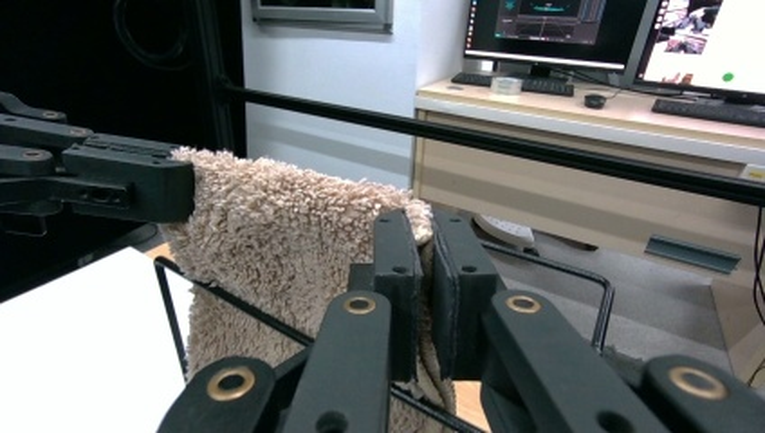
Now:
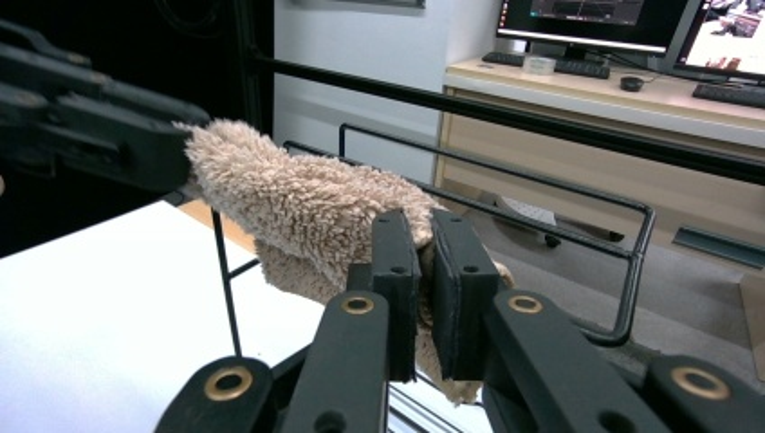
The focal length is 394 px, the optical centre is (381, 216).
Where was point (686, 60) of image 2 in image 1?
[644, 76]
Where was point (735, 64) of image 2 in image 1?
[688, 78]
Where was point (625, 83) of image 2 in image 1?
[588, 101]
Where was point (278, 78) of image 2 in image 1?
[250, 107]
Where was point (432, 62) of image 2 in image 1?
[402, 86]
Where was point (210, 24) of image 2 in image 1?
[177, 55]
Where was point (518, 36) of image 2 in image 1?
[485, 57]
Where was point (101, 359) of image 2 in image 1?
out of view
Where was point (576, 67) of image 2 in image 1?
[542, 85]
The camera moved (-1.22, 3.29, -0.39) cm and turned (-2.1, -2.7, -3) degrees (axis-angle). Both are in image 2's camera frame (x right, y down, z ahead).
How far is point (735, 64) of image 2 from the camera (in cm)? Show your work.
Same point in image 1: (688, 78)
Lens distortion: small
Corrected for the turn = (688, 78) rotated by (2.1, 2.7, 3) degrees = (731, 73)
Parallax in y = 73 − 64 = 9 px, too small to triangulate
Depth by eye ≈ 120.8 cm
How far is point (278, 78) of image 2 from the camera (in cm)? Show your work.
Same point in image 1: (250, 107)
Lens distortion: small
Corrected for the turn = (250, 107) rotated by (2.1, 2.7, 3) degrees = (275, 87)
Parallax in y = 87 − 78 = 9 px, too small to triangulate
Depth by eye ≈ 182.3 cm
